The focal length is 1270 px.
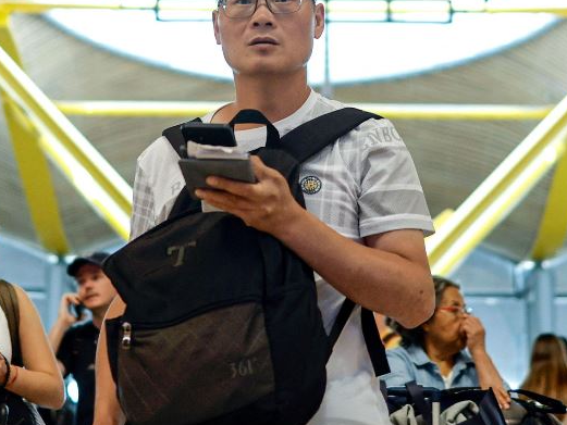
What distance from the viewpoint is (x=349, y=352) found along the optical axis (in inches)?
87.7

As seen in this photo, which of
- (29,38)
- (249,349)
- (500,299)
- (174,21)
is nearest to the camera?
(249,349)

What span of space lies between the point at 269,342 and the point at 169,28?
2499 centimetres

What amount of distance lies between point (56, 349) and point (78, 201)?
23.6m

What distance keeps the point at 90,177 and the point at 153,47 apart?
620 cm

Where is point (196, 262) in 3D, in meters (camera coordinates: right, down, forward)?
(-0.15, 0.08, 2.13)

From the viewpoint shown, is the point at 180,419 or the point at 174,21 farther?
the point at 174,21

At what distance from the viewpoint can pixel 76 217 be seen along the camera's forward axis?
104ft

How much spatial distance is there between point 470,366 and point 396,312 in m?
5.45

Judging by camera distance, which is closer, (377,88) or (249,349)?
(249,349)

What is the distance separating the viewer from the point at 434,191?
3167 cm

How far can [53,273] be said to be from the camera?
32.3 meters

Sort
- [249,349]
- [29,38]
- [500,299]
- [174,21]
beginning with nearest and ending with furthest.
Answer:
[249,349] → [174,21] → [29,38] → [500,299]

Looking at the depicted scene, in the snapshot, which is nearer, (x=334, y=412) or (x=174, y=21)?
(x=334, y=412)

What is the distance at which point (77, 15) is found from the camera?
993 inches

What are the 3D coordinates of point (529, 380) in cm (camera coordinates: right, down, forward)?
(178, 122, 912)

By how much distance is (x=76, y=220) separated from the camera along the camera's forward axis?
31.7 m

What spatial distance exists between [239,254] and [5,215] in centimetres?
2870

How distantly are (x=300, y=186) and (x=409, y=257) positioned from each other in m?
0.23

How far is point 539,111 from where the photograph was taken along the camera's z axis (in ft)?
84.0

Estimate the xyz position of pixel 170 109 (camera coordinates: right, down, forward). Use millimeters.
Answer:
(-2221, -2032, 25091)

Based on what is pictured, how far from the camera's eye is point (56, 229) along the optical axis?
103ft

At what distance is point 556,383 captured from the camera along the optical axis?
8902 millimetres
